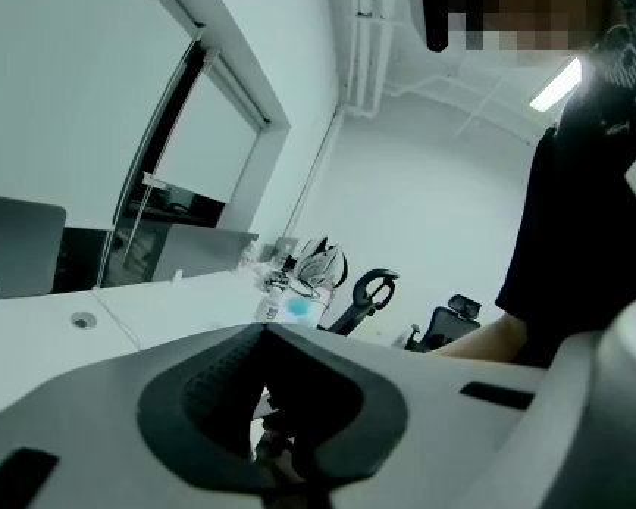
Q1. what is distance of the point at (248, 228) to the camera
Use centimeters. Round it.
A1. 139 centimeters.

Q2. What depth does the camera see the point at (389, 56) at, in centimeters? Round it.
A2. 211 centimeters.

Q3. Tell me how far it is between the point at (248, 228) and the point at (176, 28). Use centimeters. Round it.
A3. 114 centimeters.

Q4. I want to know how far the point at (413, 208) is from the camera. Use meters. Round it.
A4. 2.59 meters.

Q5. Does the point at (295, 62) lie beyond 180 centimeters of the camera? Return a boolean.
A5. False

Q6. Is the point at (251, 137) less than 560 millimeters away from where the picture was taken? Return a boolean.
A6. False

